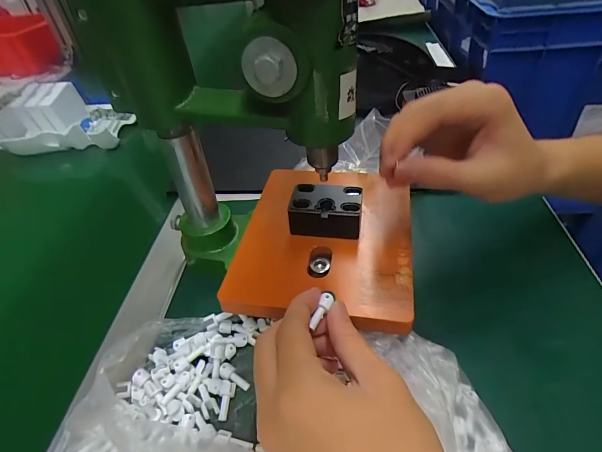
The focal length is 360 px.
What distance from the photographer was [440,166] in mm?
228

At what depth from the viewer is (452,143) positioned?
26.4 centimetres

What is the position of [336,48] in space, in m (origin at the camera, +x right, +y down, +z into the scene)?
(0.018, -0.089, 0.183)

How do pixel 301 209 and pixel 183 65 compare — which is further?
pixel 301 209

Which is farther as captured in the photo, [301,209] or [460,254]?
[460,254]

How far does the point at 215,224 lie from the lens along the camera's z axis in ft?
1.012

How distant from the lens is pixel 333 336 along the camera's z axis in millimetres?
204

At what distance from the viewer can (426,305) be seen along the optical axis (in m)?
0.364

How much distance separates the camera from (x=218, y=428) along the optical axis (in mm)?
229

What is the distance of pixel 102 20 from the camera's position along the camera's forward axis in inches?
8.02

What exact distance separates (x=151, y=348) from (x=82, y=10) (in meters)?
0.217

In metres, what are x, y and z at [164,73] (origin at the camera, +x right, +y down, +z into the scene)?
(-0.083, -0.093, 0.222)

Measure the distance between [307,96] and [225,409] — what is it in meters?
0.200

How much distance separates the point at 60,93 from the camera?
0.524 metres

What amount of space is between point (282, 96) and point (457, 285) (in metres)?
0.269

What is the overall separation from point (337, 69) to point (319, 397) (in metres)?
0.158

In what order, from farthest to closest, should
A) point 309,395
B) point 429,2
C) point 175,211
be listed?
1. point 429,2
2. point 175,211
3. point 309,395

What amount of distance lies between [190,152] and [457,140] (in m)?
0.192

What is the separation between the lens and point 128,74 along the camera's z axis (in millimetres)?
222

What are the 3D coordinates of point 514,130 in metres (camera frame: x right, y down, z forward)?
(0.133, -0.059, 0.228)

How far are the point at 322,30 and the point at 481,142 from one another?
4.86 inches

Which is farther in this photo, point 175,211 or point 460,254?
point 460,254

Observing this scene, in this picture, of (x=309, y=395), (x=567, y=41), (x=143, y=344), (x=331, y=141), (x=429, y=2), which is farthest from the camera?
(x=429, y=2)
